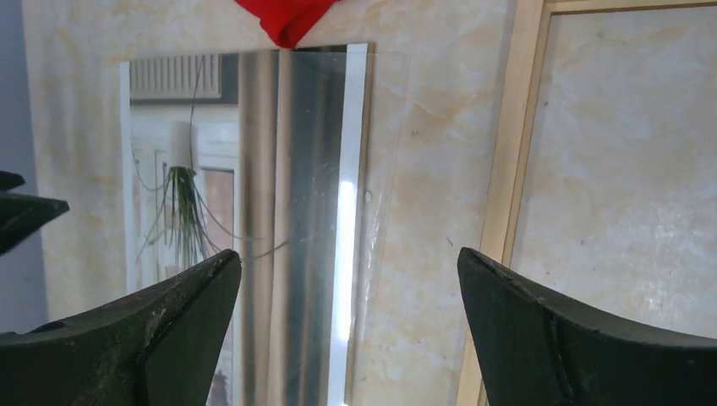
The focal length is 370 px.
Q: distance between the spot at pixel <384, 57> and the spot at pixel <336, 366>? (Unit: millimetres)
around 259 mm
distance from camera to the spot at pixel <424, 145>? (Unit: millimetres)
around 267 mm
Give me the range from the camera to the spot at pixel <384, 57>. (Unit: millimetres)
around 273 mm
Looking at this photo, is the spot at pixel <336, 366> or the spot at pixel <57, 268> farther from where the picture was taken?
the spot at pixel <57, 268>
